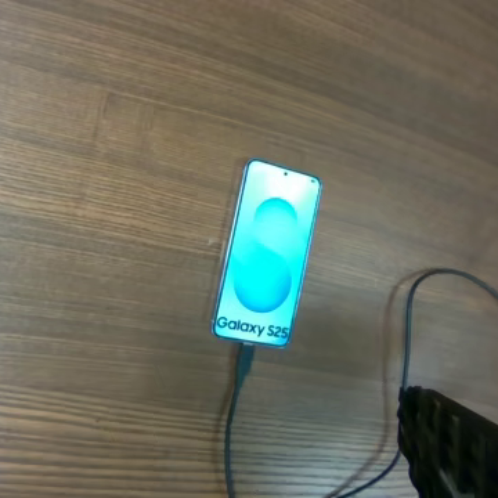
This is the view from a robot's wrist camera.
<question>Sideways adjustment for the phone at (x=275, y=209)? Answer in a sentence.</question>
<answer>Lining my fingers up with the phone at (x=275, y=209) takes a sideways move of 0.063 m to the right.</answer>
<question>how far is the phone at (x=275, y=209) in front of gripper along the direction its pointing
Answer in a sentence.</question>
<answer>Along the gripper's pointing direction, the phone at (x=275, y=209) lies ahead of the fingertips by 0.275 m.</answer>
